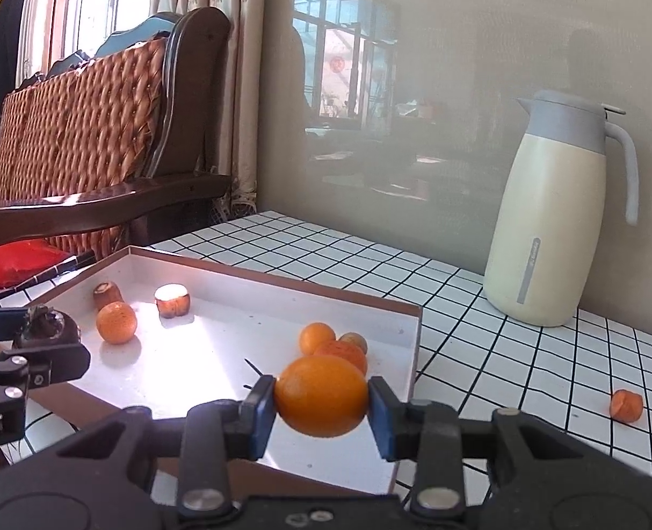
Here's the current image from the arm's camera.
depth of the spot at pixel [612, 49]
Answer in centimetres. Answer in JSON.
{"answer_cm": 38.7}
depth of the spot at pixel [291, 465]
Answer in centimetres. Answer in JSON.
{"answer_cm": 23.5}
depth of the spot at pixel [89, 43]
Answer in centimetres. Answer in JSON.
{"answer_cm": 146.3}
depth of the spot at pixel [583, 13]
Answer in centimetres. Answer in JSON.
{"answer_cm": 39.3}
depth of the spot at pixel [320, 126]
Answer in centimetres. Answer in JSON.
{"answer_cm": 69.6}
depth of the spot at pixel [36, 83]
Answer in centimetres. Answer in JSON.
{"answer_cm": 121.2}
